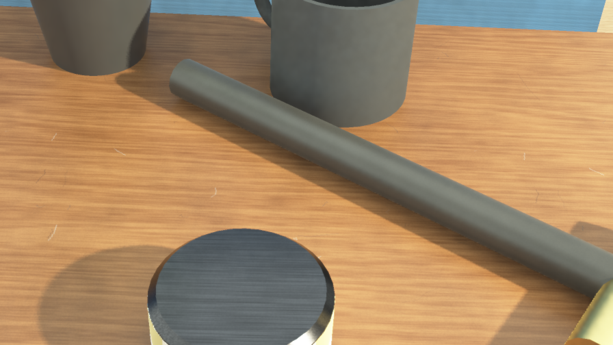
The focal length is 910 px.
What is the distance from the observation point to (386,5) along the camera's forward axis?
0.515 metres

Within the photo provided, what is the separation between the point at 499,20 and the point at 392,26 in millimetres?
355

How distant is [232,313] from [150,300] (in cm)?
3.8

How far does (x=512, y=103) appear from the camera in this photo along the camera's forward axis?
591 mm

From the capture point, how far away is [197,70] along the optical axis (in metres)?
0.559

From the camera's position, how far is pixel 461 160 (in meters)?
0.543

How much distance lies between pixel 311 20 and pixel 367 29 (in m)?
0.032

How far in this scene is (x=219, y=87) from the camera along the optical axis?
0.549m

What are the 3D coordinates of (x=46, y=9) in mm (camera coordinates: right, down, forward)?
(-160, -100, 560)

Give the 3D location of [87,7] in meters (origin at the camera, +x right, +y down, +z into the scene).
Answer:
(-0.133, -0.100, 0.551)

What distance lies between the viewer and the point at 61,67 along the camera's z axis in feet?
1.962

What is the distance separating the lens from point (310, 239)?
486 mm

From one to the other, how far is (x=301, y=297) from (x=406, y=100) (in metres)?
0.218

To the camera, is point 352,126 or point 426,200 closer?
point 426,200

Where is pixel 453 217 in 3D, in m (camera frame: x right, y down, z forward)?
(0.078, 0.024, 0.480)

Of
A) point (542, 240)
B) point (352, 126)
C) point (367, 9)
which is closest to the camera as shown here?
point (542, 240)

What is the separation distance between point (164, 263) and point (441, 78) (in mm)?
267

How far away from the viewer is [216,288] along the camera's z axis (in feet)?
1.343

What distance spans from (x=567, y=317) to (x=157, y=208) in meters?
0.223

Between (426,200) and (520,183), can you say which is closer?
(426,200)

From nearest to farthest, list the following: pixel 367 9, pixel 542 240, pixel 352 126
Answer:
pixel 542 240, pixel 367 9, pixel 352 126

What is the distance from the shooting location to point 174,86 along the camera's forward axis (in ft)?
1.849

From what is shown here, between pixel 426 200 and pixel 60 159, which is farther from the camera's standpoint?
pixel 60 159
